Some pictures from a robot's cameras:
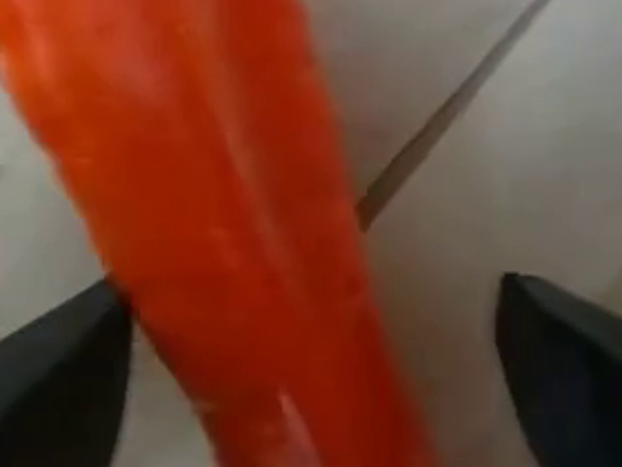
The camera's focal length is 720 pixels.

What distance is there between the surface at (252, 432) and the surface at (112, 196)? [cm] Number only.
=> 3.3
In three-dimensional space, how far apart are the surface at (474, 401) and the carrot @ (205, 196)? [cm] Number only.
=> 5.7
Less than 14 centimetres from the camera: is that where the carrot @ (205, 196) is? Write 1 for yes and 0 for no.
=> 1
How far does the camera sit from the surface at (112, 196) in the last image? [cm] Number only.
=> 8.1
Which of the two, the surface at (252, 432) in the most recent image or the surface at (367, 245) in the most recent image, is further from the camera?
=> surface at (367, 245) in the most recent image
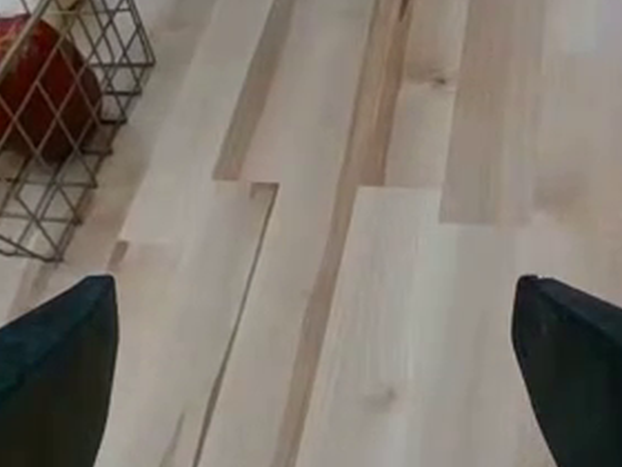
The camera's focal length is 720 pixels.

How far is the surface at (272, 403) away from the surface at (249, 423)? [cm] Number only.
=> 1.3
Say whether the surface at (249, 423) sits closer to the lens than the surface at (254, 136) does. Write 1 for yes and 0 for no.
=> 1
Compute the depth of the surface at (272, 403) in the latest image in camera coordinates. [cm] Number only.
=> 32.8
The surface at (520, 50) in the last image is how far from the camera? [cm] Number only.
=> 40.6
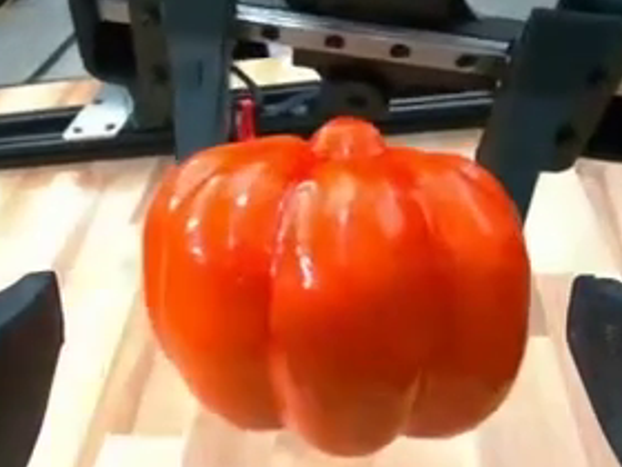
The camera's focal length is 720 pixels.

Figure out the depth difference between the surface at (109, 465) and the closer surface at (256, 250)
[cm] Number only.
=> 21.8
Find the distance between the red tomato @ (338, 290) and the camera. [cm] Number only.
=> 12.1
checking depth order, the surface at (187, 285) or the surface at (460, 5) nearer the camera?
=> surface at (187, 285)
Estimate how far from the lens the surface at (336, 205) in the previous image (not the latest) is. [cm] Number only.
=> 37.9
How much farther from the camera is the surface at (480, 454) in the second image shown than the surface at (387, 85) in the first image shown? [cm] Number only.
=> 18.9
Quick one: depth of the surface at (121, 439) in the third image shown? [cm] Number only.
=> 35.6
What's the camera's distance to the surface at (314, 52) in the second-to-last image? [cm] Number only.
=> 44.6
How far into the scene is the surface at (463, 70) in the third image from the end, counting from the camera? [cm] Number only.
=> 10.7
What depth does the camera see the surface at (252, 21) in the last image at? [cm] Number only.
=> 21.2
